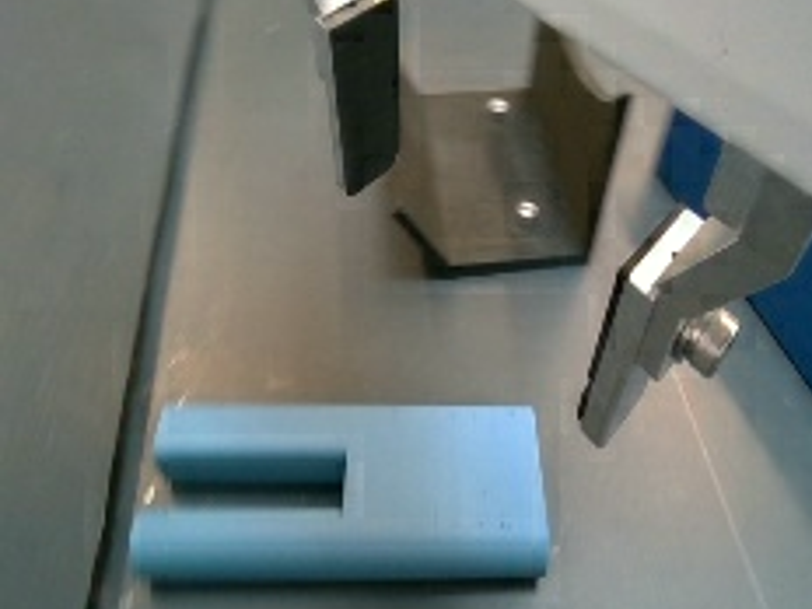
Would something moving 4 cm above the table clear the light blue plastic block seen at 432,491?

Yes.

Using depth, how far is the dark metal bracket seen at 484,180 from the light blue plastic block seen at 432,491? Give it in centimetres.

16.1 cm.

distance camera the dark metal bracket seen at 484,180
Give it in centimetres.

31.3 cm.

